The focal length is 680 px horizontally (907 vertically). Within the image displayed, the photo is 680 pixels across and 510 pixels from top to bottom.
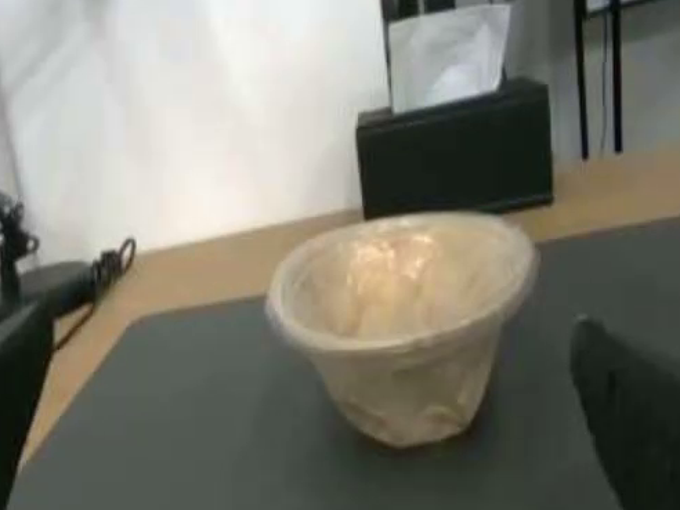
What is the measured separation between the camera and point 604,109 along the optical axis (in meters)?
2.897

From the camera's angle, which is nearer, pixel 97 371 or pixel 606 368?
pixel 606 368

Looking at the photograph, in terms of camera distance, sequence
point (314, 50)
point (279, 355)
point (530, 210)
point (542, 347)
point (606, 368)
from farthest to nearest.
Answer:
point (314, 50)
point (530, 210)
point (279, 355)
point (542, 347)
point (606, 368)

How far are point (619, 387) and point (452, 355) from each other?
0.214 metres

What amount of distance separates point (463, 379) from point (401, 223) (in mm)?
161

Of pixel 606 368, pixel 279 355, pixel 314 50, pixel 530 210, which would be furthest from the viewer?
pixel 314 50

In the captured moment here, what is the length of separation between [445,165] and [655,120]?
101.41 inches

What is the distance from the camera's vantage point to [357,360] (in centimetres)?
32.0

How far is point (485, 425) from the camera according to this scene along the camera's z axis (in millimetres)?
393

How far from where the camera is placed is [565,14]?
292.5cm

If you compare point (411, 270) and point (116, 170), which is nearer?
point (411, 270)

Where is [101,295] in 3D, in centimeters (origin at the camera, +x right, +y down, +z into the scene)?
(-28.2, 3.5, 77.1)

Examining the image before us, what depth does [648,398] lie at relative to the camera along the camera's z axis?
0.108 meters

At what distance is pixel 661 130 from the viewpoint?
299.5 centimetres

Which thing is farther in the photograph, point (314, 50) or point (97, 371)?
point (314, 50)

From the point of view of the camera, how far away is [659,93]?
9.777 ft

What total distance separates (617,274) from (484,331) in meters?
0.259

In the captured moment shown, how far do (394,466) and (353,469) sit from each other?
0.023 metres

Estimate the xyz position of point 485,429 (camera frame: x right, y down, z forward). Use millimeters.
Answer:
(82, 74, 387)

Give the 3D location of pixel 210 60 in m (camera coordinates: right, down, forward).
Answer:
(-0.170, -0.189, 0.883)

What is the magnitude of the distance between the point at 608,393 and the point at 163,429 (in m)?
0.382

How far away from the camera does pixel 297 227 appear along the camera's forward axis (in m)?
0.867

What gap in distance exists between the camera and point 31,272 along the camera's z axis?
815 mm
